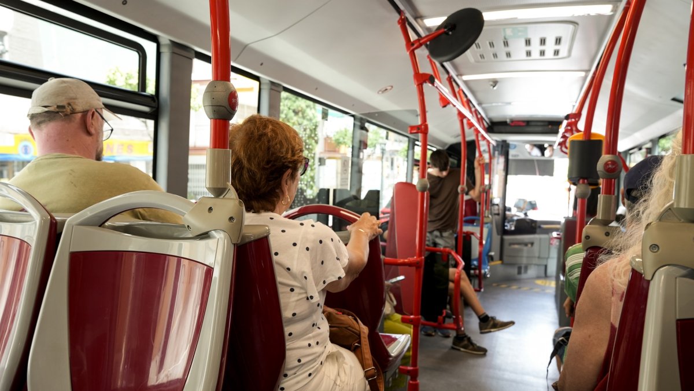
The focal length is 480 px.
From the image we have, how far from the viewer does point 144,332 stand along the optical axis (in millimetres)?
935

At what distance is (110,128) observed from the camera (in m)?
1.86

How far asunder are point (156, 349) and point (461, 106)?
9.78 ft

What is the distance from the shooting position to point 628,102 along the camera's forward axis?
5.21 m

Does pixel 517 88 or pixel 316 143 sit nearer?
pixel 316 143

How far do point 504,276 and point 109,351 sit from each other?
759 cm

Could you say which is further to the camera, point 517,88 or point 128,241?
point 517,88

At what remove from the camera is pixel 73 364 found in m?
0.98

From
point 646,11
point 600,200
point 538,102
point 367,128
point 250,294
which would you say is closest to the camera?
point 250,294

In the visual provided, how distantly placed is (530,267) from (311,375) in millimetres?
7590

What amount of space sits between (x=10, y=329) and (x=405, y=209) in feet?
10.1

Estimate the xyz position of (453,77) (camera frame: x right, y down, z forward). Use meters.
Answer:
(1.02, -1.14, 4.62)

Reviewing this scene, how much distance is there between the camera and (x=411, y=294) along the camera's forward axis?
3.91 m

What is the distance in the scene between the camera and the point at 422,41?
105 inches

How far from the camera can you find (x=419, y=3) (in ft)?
9.66

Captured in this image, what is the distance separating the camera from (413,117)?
362cm

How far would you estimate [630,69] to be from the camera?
412 cm

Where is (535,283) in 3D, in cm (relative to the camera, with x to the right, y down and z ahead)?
(297, 139, 756)

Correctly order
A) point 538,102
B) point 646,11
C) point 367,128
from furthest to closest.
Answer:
1. point 538,102
2. point 367,128
3. point 646,11

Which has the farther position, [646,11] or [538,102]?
[538,102]

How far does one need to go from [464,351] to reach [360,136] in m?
2.13

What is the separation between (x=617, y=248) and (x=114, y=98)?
82.3 inches

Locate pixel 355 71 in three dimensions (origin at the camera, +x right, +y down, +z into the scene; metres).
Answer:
(0.07, -0.93, 3.62)
